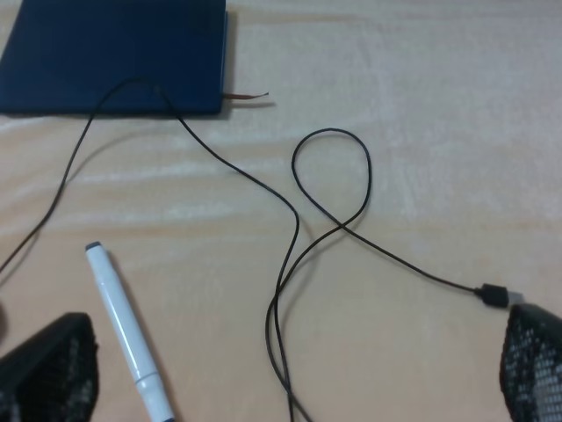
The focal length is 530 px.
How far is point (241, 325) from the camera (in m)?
0.384
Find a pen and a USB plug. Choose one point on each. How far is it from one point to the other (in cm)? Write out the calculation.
Pen: pixel (127, 330), depth ≈ 37.4 cm
USB plug: pixel (493, 294), depth ≈ 39.6 cm
Gap in the image plane ≈ 26.3 cm
Depth gap = 39.6 - 37.4 = 2.2 cm
Straight-line distance = √(gap in the image plane² + depth gap²) = √(26.3² + 2.2²) = 26.4 cm
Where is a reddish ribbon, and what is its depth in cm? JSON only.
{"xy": [247, 97], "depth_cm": 49.6}
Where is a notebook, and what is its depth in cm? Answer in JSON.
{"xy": [115, 53], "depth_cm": 50.8}
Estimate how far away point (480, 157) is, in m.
0.472
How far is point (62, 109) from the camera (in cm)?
47.7
